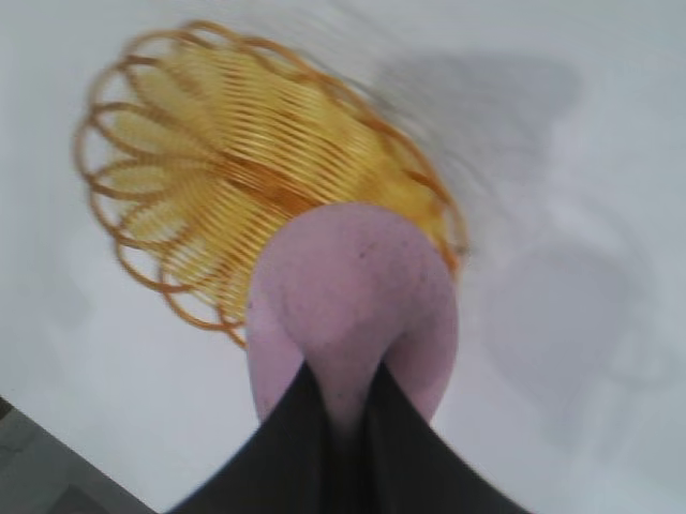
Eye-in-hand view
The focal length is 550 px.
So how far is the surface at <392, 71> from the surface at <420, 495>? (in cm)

Approximately 21.0 cm

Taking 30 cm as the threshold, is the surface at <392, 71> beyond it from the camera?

No

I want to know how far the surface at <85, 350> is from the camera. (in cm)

Approximately 33.8 cm

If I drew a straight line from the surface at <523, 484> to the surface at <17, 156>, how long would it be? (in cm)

Approximately 33.1 cm

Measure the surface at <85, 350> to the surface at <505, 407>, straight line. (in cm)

Approximately 24.6 cm

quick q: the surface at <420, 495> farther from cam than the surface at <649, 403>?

No

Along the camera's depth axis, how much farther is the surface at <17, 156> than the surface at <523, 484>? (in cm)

Approximately 5.8 cm

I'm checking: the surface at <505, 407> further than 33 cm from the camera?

No

